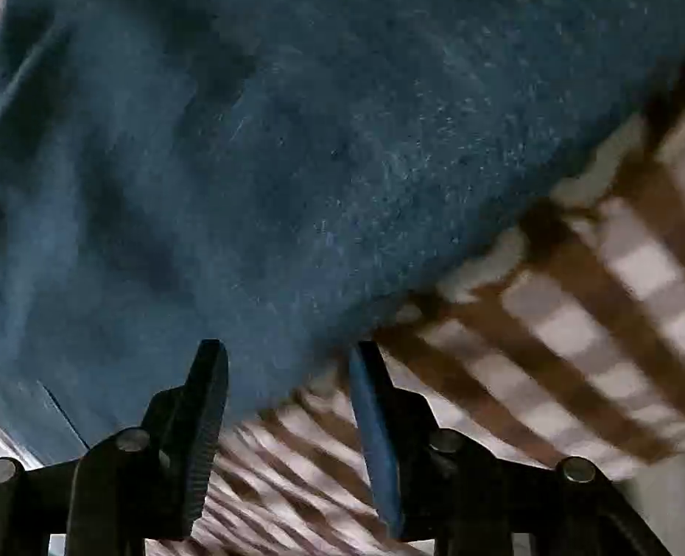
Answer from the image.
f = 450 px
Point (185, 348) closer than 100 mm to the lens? No.
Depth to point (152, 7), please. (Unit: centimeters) 9.4 cm.
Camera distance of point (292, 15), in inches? 3.4 in.
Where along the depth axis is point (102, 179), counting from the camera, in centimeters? 13.2 cm.
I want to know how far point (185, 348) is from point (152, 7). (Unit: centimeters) 11.6 cm.
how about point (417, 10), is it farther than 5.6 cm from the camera Yes.
